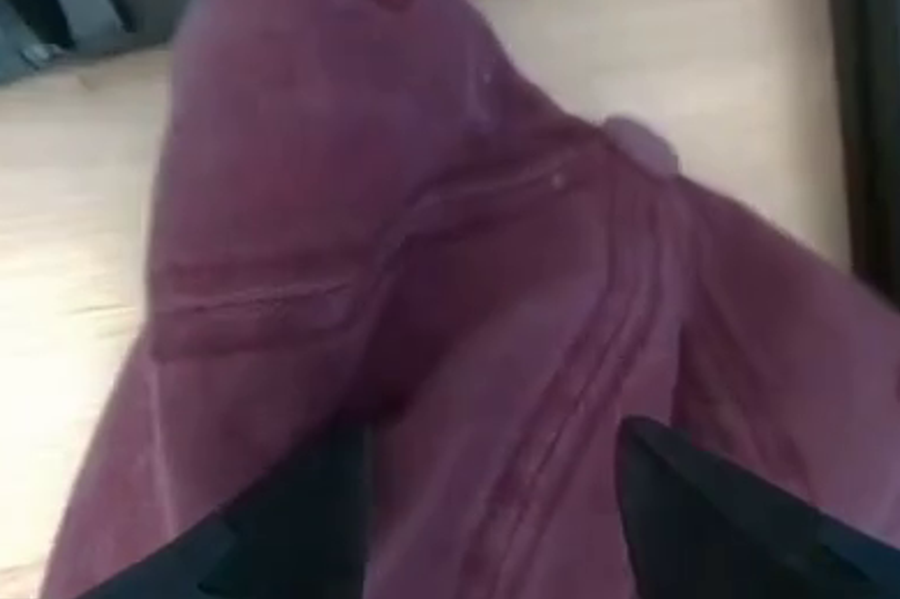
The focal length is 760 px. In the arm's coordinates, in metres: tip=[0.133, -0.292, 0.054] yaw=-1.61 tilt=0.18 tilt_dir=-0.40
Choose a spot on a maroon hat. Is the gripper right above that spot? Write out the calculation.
Maroon hat: at (484, 311)
Where the gripper would land: (487, 412)
Offset right in the picture ≈ 0.000 m
Offset up in the picture ≈ 0.016 m
Picture right, in the arm's axes = (cos(yaw), sin(yaw)) = (cos(-1.61), sin(-1.61)) = (-0.039, -0.999)
Picture up, in the arm's axes = (-sin(yaw), cos(yaw)) = (0.999, -0.039)
Move = offset right × picture right + offset up × picture up = 0.000 × (-0.039, -0.999) + 0.016 × (0.999, -0.039) = (0.016, -0.001) m
Target = tip + move = (0.133, -0.292) + (0.016, -0.001) = (0.149, -0.293) m
Distance to move = √(0.016² + (-0.001)²) = 0.016 m
Lined up (within 0.02 m)? 0.016 < 0.02, so yes
